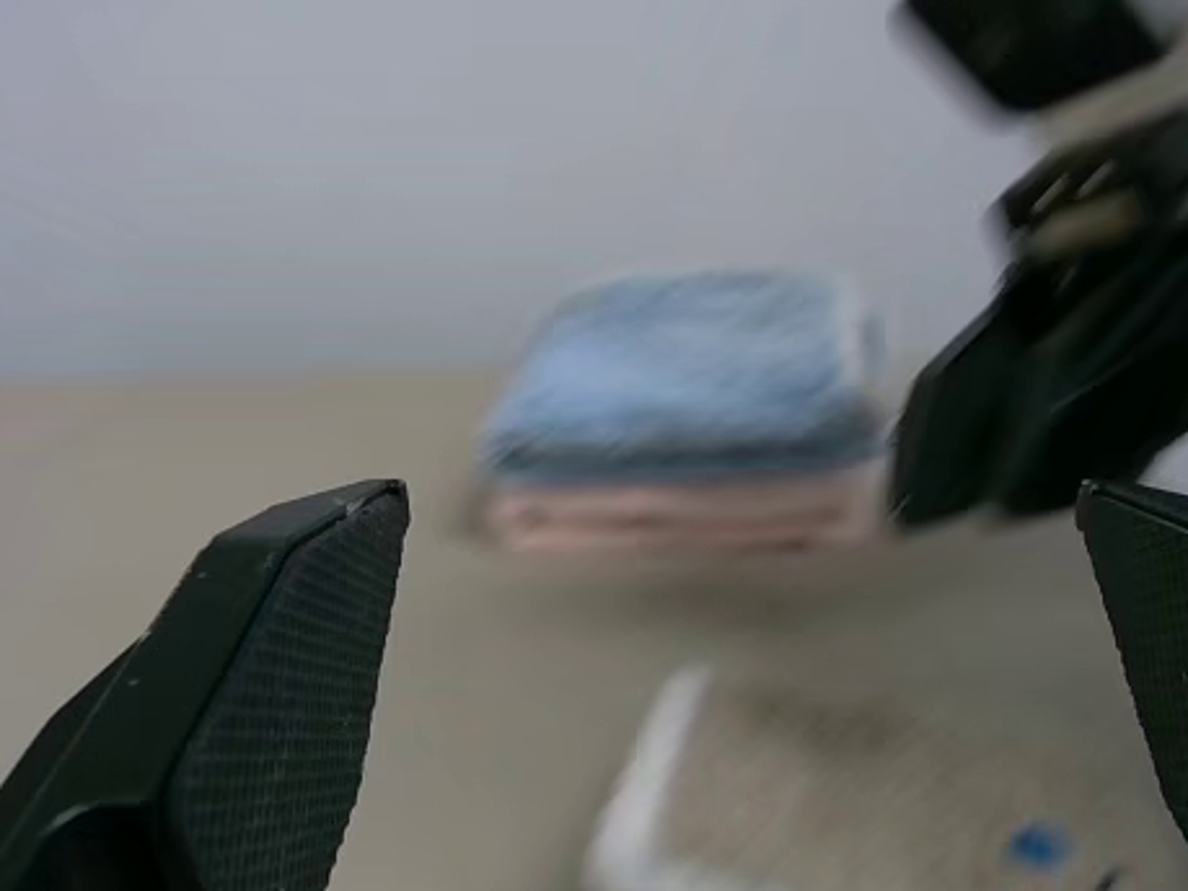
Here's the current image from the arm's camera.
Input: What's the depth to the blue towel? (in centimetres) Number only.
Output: 37.8
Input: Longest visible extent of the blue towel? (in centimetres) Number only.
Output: 13.9
